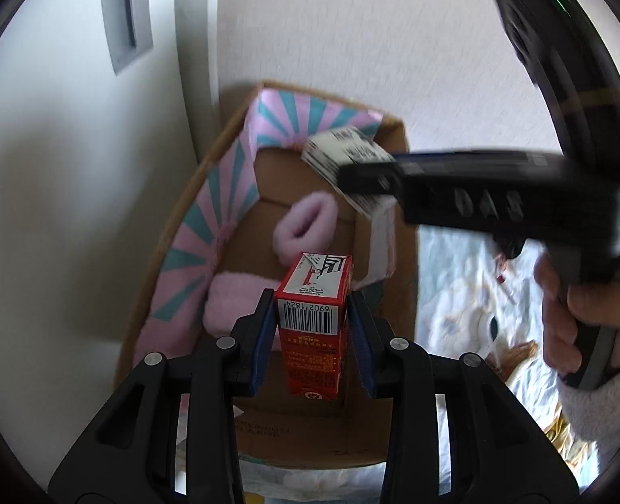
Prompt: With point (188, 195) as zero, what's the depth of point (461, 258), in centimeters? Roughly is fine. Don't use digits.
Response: Sixteen centimetres

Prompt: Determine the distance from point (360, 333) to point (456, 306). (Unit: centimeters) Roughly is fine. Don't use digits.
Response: Twenty-eight centimetres

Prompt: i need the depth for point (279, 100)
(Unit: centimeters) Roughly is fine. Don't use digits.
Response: Twenty-four centimetres

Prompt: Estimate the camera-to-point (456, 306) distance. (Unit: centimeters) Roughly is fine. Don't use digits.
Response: Twenty-nine centimetres

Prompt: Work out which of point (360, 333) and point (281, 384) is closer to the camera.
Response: Point (360, 333)

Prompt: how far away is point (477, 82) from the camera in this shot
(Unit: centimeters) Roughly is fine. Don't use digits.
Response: Seventeen centimetres

